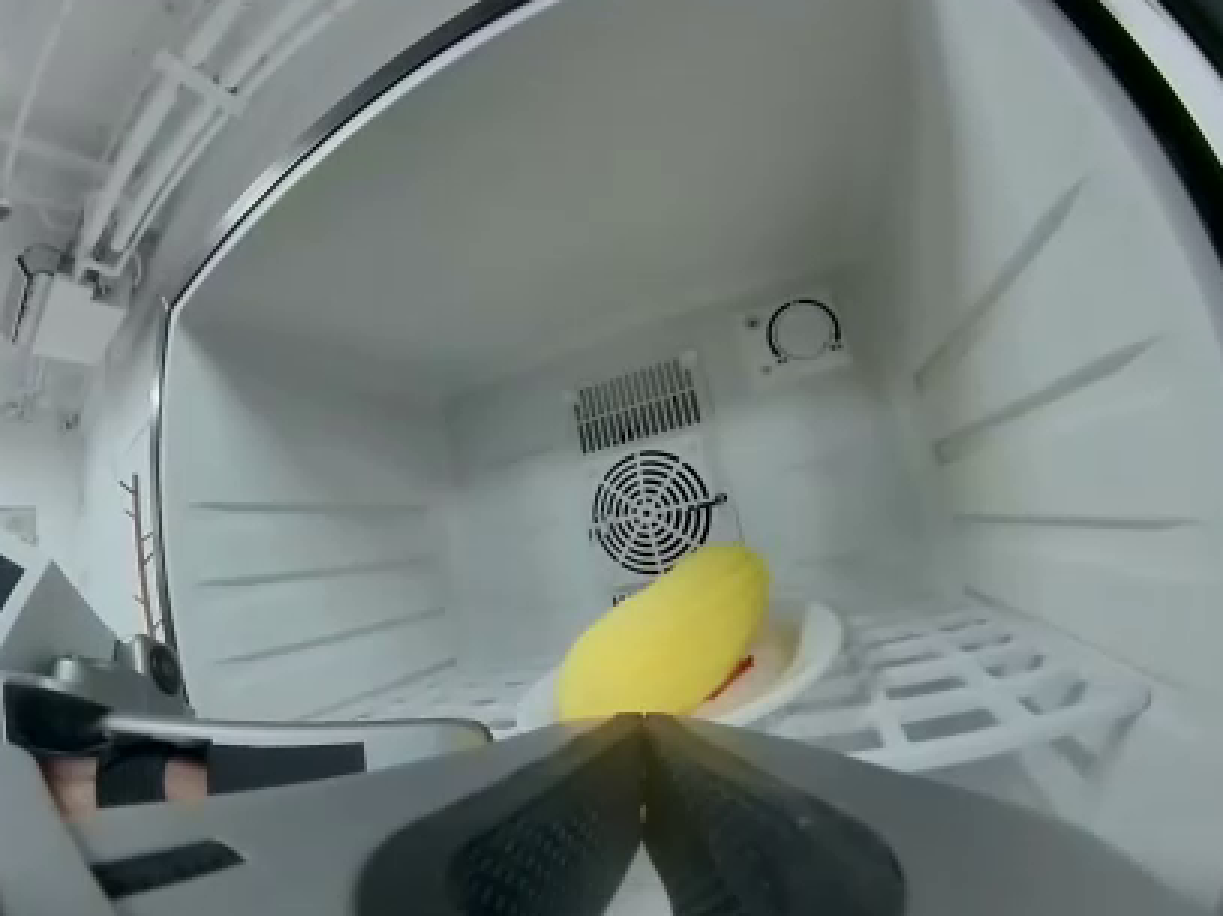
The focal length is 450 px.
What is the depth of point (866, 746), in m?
0.108
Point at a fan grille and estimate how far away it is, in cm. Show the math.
Pixel: (656, 506)
Opposite edges: (608, 554), (693, 469)
Size in pixels = √((693 - 608)² + (554 - 469)²) = 120 px
Physical size ≈ 8.0 cm
Distance from the camera = focal length · physical size / size in pixels = 450 · 8.0 / 120 = 30.0 cm
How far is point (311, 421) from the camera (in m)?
0.249
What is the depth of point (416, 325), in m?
0.255
